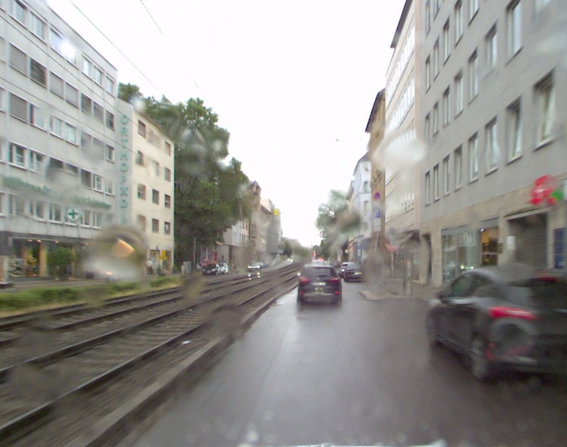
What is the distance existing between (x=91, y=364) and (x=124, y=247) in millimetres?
42297

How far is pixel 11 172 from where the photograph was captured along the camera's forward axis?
3308cm

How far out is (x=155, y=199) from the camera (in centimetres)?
5670

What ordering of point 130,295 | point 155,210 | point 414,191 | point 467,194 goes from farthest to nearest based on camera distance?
1. point 155,210
2. point 414,191
3. point 130,295
4. point 467,194

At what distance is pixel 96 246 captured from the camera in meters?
44.1

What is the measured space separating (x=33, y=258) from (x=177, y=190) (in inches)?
1142

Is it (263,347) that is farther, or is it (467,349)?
(263,347)

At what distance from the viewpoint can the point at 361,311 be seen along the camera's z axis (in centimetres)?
1448

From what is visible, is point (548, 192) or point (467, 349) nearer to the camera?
point (467, 349)

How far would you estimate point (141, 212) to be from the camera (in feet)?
168

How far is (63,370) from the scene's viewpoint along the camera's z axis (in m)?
7.57

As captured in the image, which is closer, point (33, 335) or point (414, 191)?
point (33, 335)

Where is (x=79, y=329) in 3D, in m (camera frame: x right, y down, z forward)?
(-4.85, 2.56, 11.87)

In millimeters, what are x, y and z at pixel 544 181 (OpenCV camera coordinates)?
(6628, -1026, 11987)

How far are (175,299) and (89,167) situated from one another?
25.9 m

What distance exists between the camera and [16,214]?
34533 millimetres

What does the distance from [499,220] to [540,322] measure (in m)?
11.9

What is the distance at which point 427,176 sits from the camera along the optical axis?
28.6 meters

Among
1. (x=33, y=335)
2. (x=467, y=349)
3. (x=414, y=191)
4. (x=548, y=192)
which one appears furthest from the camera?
(x=414, y=191)

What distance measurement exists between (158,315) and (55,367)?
6840 millimetres

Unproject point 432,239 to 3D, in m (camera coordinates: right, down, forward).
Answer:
(8.32, 0.89, 26.29)

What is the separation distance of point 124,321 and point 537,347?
10957 millimetres

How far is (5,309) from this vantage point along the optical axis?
1359 cm
